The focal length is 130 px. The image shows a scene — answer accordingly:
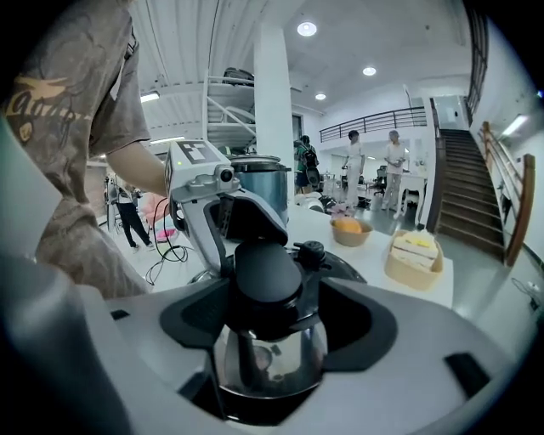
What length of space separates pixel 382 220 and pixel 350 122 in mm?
6096

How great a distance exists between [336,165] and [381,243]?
767.6 centimetres

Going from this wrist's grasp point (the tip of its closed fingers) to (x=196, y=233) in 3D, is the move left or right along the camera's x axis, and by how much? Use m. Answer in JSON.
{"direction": "left", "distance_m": 0.062}

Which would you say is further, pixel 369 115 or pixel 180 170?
pixel 369 115

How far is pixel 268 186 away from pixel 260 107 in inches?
39.38

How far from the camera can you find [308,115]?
19.622 feet

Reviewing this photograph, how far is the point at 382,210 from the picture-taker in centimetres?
224.2

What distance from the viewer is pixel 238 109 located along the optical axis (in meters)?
1.057

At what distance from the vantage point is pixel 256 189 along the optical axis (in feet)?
0.942

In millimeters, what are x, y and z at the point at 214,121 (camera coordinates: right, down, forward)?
(-860, -1395, 1592)

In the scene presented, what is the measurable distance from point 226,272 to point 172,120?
4687 mm

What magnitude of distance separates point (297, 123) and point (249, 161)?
25.473 ft

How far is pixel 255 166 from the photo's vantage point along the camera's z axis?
277 mm

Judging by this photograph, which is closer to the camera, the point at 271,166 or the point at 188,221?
the point at 188,221

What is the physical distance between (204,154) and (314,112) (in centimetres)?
855.9

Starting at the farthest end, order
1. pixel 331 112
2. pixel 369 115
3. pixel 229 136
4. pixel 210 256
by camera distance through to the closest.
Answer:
pixel 331 112 > pixel 369 115 > pixel 229 136 > pixel 210 256

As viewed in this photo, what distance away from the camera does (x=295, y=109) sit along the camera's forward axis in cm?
571.5

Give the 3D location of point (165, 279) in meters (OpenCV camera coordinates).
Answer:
(-0.227, 0.141, 0.209)

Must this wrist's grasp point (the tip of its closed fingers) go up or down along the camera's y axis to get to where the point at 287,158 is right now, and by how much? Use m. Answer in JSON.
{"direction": "up", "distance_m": 0.512}

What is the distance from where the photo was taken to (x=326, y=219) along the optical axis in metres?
0.498

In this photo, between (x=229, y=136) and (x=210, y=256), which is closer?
(x=210, y=256)

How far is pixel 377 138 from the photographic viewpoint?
13.675ft

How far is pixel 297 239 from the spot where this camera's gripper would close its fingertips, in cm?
26.0

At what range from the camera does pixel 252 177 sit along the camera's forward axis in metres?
0.278

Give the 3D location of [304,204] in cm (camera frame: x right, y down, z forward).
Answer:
(32.6, -9.7, 123.4)

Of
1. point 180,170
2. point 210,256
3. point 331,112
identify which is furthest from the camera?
point 331,112

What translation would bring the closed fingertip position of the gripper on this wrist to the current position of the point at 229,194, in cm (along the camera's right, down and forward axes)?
(-5.2, -8.1, 6.8)
